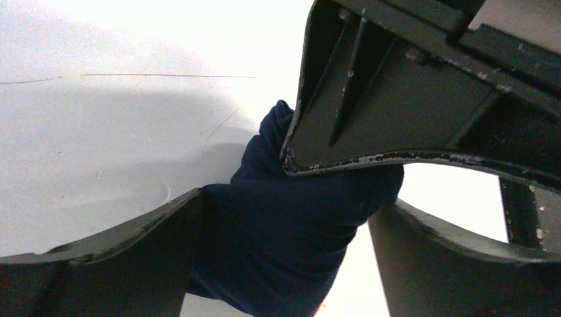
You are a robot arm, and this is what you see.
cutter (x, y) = not in the image
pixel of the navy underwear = column 280, row 266
